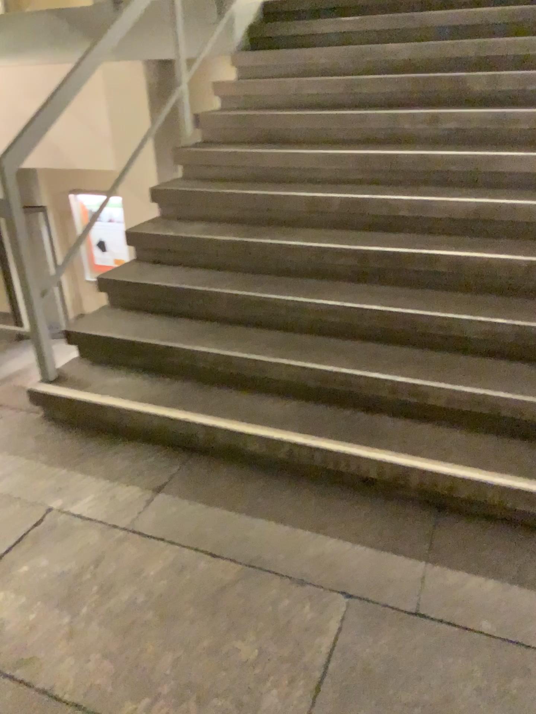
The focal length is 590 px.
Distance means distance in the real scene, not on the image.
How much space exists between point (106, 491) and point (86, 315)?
96 centimetres

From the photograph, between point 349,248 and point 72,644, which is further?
point 349,248

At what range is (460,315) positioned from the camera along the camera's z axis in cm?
233

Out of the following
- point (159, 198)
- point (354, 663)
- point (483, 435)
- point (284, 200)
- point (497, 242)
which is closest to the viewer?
point (354, 663)

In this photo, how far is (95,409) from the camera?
2.50 meters

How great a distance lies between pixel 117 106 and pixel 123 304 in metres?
2.28

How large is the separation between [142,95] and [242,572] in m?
3.79

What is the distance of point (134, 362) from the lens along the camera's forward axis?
2.69 m

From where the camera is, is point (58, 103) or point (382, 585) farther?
point (58, 103)

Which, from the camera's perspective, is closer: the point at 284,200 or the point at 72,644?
the point at 72,644

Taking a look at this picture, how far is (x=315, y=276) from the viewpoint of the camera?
274 cm

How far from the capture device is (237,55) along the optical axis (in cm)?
383

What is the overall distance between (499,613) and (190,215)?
2.38 m

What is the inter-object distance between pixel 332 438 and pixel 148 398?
803 mm

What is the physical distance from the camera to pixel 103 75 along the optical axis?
14.3 ft

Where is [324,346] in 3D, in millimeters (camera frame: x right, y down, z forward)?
(239, -14, 2465)

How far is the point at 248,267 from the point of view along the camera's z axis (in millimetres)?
2854

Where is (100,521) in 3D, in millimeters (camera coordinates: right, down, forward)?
(-570, 592, 2014)

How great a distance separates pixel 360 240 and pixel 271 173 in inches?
31.3

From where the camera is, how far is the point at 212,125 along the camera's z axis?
3.57 metres

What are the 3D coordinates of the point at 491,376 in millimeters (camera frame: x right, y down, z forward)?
(828, 101, 2166)

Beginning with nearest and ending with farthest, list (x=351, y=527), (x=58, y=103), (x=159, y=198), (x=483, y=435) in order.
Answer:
(x=351, y=527) → (x=483, y=435) → (x=58, y=103) → (x=159, y=198)

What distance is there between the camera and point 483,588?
5.57 ft
